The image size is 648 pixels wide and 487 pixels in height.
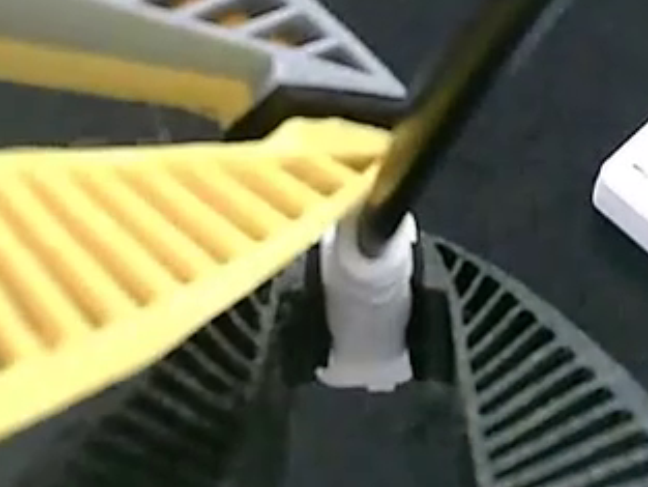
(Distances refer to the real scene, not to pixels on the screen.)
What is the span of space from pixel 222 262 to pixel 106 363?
1.3cm

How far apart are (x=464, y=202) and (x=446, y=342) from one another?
0.154 meters

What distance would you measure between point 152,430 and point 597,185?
0.183 m

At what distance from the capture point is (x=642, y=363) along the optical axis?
0.244m

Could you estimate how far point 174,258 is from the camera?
71mm

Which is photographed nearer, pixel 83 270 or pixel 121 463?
pixel 83 270

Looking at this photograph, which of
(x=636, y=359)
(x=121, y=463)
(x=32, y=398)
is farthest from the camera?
(x=636, y=359)

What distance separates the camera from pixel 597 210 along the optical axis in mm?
262

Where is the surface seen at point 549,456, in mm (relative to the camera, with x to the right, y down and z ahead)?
(22, 21, 92)

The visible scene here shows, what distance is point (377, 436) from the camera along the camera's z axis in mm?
249

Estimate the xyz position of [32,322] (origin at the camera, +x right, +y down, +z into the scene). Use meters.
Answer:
(-0.019, 0.005, 0.064)

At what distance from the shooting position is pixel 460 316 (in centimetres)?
11.6

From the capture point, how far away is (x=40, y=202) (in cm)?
6.8

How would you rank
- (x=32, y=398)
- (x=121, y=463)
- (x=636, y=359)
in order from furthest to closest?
(x=636, y=359)
(x=121, y=463)
(x=32, y=398)

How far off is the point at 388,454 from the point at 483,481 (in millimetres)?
159

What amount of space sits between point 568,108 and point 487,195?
38mm

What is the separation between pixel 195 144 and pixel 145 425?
0.201 metres

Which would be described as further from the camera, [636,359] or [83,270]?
[636,359]

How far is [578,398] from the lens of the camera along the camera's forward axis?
9.9 cm

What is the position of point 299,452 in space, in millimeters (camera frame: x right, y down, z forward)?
(-6, 53, 251)

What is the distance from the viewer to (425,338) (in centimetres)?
12.5

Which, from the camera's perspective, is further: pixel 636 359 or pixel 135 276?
pixel 636 359

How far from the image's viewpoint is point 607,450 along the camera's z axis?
0.092 m
